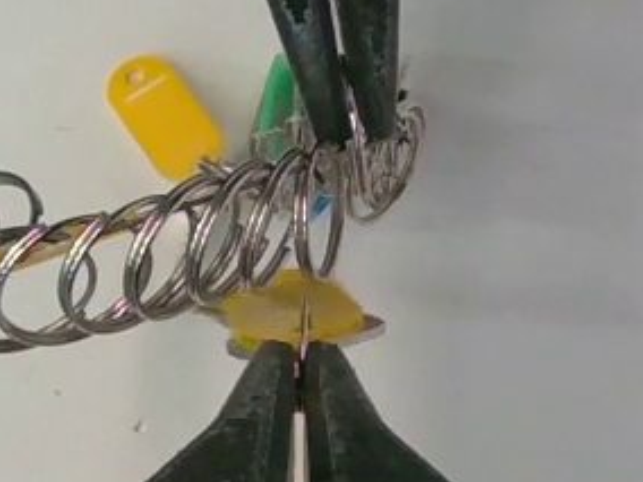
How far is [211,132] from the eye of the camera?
298 millimetres

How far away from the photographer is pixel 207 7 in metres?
0.308

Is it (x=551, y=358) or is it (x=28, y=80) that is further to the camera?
(x=551, y=358)

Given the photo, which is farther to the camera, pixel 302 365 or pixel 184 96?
pixel 184 96

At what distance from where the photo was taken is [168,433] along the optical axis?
12.10 inches

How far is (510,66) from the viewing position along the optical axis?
335mm

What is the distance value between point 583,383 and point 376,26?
233mm

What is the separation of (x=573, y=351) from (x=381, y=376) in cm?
7.1

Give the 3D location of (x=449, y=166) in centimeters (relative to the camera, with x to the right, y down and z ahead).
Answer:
(4.3, -2.5, 32.9)

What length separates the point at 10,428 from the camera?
0.296 meters

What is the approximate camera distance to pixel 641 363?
349 millimetres

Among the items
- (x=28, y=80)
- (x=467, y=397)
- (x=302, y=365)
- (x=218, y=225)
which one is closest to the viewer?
(x=302, y=365)

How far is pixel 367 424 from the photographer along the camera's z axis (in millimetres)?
108

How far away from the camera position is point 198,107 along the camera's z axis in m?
0.297

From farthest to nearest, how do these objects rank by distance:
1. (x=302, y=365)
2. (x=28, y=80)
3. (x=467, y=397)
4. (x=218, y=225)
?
(x=467, y=397) > (x=28, y=80) > (x=218, y=225) > (x=302, y=365)

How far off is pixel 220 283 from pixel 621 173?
0.231 m

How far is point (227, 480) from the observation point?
3.57 inches

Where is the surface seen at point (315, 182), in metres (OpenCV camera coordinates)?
(-0.001, -0.009, 0.154)

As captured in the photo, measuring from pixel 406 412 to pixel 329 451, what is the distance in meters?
0.233

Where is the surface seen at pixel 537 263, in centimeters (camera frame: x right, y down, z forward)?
(7.5, 0.8, 33.8)

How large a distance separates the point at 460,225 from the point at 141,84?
0.116 m

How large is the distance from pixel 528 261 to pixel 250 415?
0.792 feet

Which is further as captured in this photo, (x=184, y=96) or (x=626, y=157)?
(x=626, y=157)
